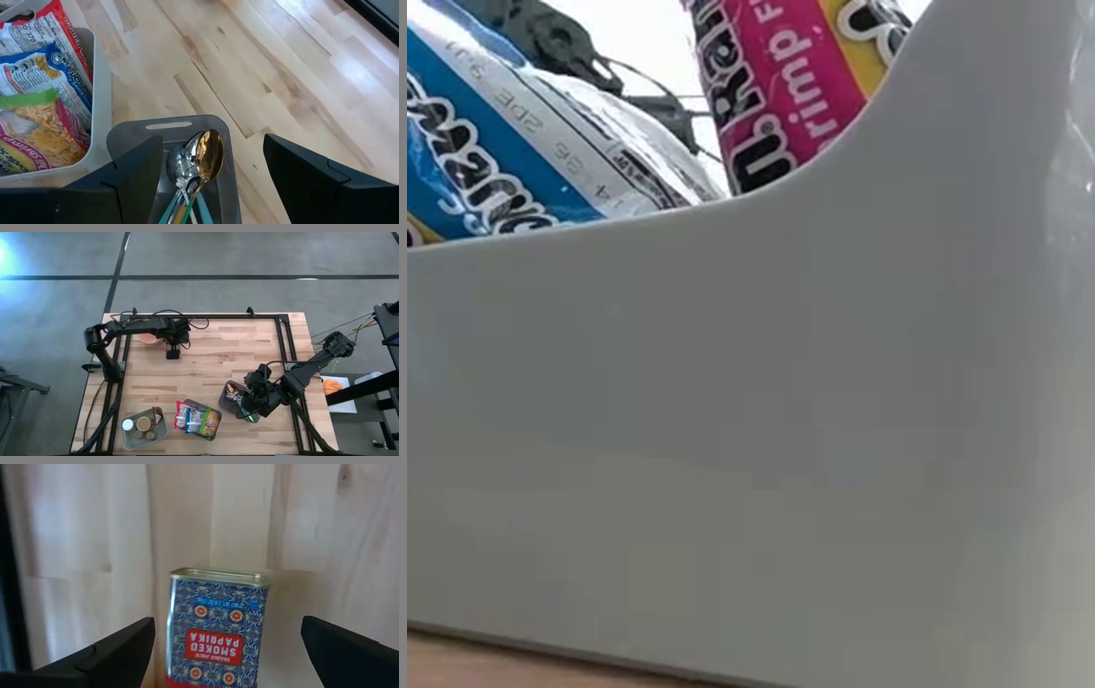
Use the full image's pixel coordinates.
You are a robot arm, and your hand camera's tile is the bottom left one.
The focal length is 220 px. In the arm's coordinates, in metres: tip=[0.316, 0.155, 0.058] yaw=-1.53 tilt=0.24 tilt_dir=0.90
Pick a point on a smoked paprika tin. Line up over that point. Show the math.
Smoked paprika tin: at (217, 633)
Spot straight below the gripper: (233, 611)
Error right in the image ~ -0.011 m
Error up in the image ~ -0.015 m
Image right, in the arm's axes = (cos(yaw), sin(yaw)) = (cos(-1.53), sin(-1.53)) = (0.041, -0.999)
Image up, in the arm's axes = (-sin(yaw), cos(yaw)) = (0.999, 0.041)
Move = error right * image right + error up * image up = -0.011 * (0.041, -0.999) + (-0.015) * (0.999, 0.041) = (-0.015, 0.010) m
New position = tip + move = (0.316, 0.155) + (-0.015, 0.010) = (0.301, 0.165) m
Length of the move = sqrt((-0.015)**2 + 0.010**2) = 0.018 m
Lined up already (within 0.02 m)? 0.018 < 0.02, so yes
